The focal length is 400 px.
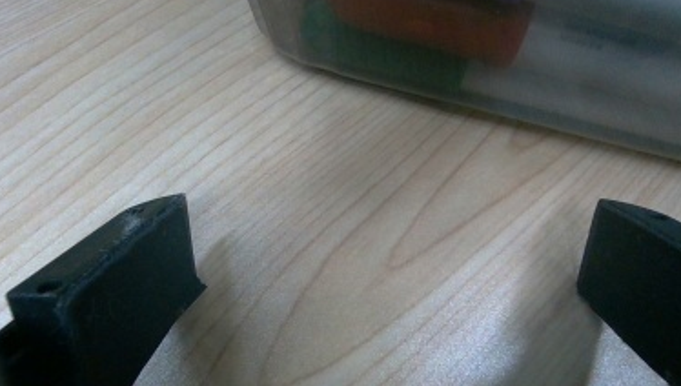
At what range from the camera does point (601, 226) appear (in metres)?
0.08

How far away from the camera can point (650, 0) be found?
77mm

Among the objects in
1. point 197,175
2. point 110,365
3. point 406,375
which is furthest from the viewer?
point 197,175

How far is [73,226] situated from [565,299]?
0.419 feet

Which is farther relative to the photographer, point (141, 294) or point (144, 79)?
point (144, 79)

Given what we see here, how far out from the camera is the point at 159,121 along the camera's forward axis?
11.9 cm

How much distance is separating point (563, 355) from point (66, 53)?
0.17 m

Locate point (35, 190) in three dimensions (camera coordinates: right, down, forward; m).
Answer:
(-0.083, -0.001, 0.109)

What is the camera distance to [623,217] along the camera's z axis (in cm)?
7.4

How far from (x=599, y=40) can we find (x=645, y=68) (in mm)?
14

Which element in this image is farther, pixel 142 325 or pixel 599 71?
pixel 599 71

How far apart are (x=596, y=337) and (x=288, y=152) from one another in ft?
0.30

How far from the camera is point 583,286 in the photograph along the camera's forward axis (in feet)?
0.31

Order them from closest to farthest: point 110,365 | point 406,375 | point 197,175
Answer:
point 110,365 → point 406,375 → point 197,175

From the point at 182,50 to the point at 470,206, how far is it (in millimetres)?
103

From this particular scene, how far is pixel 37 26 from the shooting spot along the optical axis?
0.443ft

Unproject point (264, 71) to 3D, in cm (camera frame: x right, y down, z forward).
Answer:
(-2.4, -3.8, 12.7)

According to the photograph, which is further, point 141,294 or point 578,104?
point 578,104

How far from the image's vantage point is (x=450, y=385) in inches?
3.49

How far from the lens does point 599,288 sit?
80 millimetres

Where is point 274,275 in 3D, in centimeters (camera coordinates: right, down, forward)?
(-1.7, 2.1, 9.9)

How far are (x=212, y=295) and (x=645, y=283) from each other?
91mm

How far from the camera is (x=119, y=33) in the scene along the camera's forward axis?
0.13 metres
